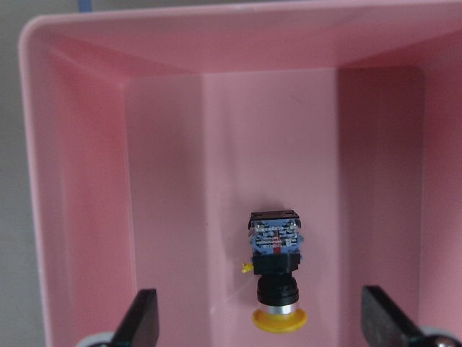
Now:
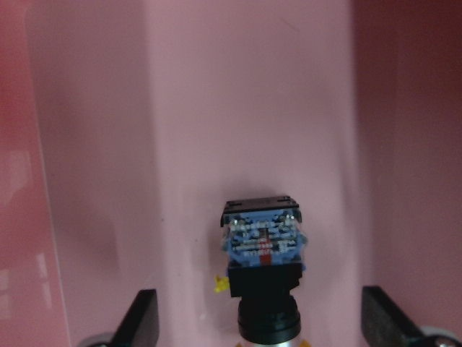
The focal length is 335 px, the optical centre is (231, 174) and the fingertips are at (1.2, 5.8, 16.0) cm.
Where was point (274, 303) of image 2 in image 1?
[281, 279]
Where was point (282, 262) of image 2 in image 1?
[287, 252]
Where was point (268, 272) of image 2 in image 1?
[278, 258]
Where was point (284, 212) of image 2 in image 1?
[290, 221]
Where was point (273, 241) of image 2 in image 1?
[282, 238]
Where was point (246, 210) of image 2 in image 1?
[265, 219]
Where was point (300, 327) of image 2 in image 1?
[298, 297]
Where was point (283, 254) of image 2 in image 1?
[288, 247]
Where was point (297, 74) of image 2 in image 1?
[300, 130]
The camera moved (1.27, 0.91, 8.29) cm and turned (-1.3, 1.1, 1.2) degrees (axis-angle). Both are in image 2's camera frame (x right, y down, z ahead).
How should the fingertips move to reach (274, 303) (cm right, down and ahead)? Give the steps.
In image 1: (281, 279)
Lens distortion: small
Without the rotation = (281, 279) rotated by (1.3, -1.1, -1.2) degrees = (276, 269)
Parallax in y = 269 - 303 = -34 px
Pixels from centre = 269 - 174 = 95 px
Depth = (focal length · move down - pixels from centre · move ahead) / parallax = (335 · 0.91 - 95 · 8.29) / (-34) = (304.85 - 787.55) / (-34) = -482.7 / (-34) = 14.2 cm
Right of the camera = (x - centre x) · depth / focal length = (274 - 231) · 14.2 / 335 = 1.8 cm
Down from the camera = (y - centre y) · depth / focal length = (303 - 174) · 14.2 / 335 = 5.5 cm
From the fingertips = (right, down, depth) - fingertips = (1.8, 5.5, 14.2) - (1.2, 5.8, 16.0) = (0.6, -0.3, -1.8) cm
If I closed now, would that point be between the fingertips? yes
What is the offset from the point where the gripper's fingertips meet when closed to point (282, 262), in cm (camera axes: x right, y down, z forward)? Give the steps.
In image 1: (287, 252)
Lens distortion: small
Without the rotation = (287, 252) rotated by (1.3, -1.1, -1.2) degrees = (282, 243)
Parallax in y = 243 - 262 = -19 px
Pixels from centre = 243 - 174 = 69 px
Depth = (focal length · move down - pixels from centre · move ahead) / parallax = (335 · 0.91 - 69 · 8.29) / (-19) = (304.85 - 572.01) / (-19) = -267.16 / (-19) = 14.1 cm
Right of the camera = (x - centre x) · depth / focal length = (282 - 231) · 14.1 / 335 = 2.1 cm
Down from the camera = (y - centre y) · depth / focal length = (262 - 174) · 14.1 / 335 = 3.7 cm
From the fingertips = (right, down, depth) - fingertips = (2.1, 3.7, 14.1) - (1.2, 5.8, 16.0) = (0.9, -2.1, -1.9) cm
If I closed now, would that point be between the fingertips? no
